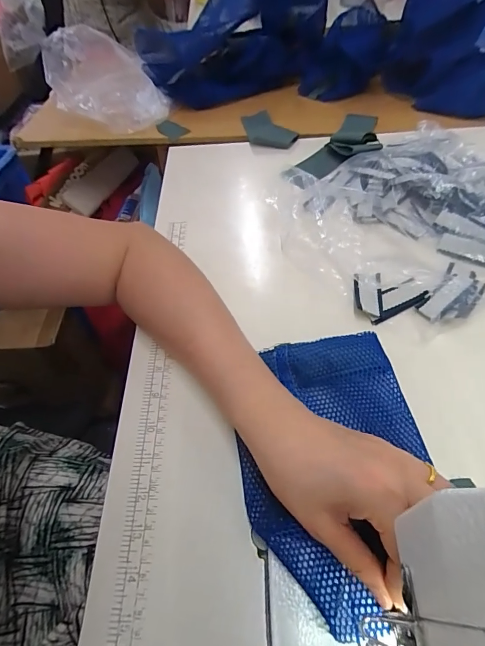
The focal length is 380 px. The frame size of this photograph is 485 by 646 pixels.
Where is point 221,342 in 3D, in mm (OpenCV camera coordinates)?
(-16, 15, 292)

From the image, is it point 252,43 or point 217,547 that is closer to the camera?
point 217,547

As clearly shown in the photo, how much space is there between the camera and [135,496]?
0.289 metres

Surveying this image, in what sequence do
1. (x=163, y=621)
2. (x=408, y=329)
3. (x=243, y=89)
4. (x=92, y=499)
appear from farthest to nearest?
(x=243, y=89)
(x=92, y=499)
(x=408, y=329)
(x=163, y=621)

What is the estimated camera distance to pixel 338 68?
0.633 metres

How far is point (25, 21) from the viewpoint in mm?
857

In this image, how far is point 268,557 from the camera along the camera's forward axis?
0.263 meters

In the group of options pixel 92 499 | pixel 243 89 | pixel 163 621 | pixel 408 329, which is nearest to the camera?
pixel 163 621

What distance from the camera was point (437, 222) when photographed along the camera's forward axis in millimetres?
412

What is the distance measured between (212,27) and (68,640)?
861 millimetres

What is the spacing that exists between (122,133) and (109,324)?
31.3 centimetres

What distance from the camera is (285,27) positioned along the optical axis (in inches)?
26.08

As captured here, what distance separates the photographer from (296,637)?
0.237 m

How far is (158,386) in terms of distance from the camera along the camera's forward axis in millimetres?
341

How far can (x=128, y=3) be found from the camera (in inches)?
42.72

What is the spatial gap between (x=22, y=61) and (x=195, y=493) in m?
0.990

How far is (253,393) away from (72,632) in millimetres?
268

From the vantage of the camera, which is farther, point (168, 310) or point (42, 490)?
point (42, 490)

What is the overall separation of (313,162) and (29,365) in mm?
634

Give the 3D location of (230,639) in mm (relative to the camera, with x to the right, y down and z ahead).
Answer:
(-7, 199, 238)

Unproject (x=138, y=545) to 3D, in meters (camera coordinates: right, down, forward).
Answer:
(-0.074, 0.159, 0.270)

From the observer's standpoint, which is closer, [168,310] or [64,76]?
[168,310]

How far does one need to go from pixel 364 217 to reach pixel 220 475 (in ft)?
1.058
